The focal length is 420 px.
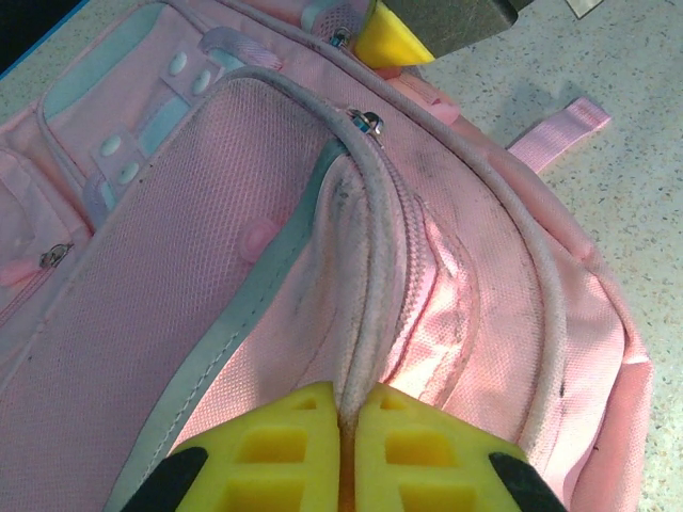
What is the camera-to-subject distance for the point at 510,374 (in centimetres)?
10.6

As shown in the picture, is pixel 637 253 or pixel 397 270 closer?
pixel 397 270

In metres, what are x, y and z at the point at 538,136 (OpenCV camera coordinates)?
(0.138, -0.084, 0.288)

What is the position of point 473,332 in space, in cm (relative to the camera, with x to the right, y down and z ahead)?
(3.4, 2.0, 10.7)

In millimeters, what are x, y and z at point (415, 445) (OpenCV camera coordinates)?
(13, 32, 70)

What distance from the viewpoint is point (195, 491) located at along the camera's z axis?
0.177ft

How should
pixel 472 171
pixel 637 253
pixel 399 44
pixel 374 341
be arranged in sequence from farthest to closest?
pixel 637 253 → pixel 399 44 → pixel 472 171 → pixel 374 341

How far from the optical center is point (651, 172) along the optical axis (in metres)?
0.270

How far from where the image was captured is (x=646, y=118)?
284mm

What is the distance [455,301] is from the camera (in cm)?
10.2

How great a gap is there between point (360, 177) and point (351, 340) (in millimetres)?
40

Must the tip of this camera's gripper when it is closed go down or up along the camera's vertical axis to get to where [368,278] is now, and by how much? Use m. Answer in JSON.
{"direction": "up", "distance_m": 0.029}

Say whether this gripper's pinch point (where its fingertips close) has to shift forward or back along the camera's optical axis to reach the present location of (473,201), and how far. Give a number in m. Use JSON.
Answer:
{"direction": "forward", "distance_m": 0.033}

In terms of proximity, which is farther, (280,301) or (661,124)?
(661,124)

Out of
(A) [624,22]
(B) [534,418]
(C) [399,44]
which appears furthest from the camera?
(A) [624,22]

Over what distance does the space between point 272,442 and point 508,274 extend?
78mm

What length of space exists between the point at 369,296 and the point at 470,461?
0.112 ft

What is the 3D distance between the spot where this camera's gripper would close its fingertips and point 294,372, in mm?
22

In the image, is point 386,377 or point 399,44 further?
point 399,44

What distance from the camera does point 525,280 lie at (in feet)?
0.377

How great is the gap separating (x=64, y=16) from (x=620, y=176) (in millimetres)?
507

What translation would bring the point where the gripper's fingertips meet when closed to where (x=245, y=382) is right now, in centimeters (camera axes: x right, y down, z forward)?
(-2.8, 0.1, 2.1)

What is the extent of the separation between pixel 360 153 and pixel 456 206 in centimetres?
3.8

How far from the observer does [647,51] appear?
30.3cm

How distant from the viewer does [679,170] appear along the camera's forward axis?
0.268m

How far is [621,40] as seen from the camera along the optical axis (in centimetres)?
30.9

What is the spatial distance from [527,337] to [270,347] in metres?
0.069
